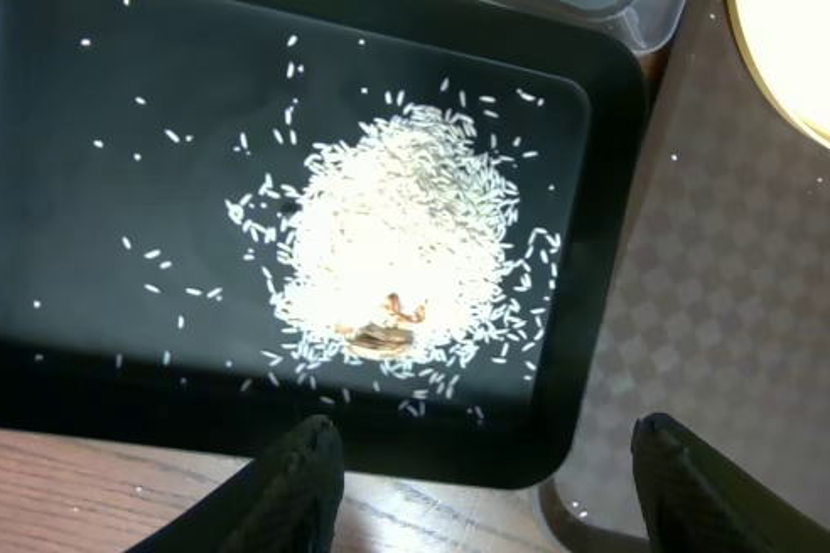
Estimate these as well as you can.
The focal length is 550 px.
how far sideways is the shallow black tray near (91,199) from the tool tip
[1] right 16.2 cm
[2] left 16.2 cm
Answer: [2]
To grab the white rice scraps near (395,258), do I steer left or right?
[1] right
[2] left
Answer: [2]
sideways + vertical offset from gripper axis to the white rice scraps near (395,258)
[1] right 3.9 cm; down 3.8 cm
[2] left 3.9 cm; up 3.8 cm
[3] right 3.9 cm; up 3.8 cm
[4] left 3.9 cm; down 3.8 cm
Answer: [4]
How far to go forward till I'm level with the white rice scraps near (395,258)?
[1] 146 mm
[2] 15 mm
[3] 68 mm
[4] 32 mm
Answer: [1]
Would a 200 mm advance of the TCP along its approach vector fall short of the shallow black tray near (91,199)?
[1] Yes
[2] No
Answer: [2]
